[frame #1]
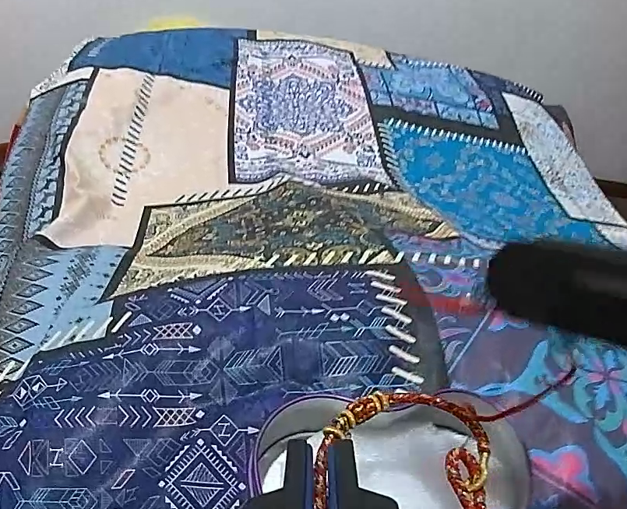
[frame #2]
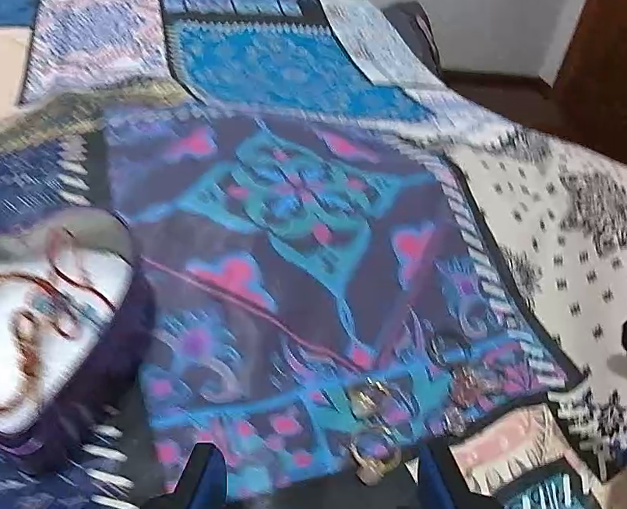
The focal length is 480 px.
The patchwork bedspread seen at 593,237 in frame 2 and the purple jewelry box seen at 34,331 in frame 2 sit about 28.7 cm from each other.
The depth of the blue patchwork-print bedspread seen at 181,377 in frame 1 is 19.3 cm.
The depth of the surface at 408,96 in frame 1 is 62.0 cm.
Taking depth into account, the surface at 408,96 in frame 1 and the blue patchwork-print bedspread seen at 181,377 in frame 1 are 53.7 cm apart.
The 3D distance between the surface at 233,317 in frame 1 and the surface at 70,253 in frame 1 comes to 16.0 cm.
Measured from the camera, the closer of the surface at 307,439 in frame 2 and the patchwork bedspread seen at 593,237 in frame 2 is the surface at 307,439 in frame 2.
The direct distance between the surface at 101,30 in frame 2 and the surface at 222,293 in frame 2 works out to 49.3 cm.
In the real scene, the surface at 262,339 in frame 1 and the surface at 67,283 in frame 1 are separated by 14.4 cm, point to point.
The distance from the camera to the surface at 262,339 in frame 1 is 20.8 cm.
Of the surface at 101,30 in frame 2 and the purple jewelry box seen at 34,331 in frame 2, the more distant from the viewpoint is the surface at 101,30 in frame 2.
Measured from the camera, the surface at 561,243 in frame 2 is 26.9 cm away.
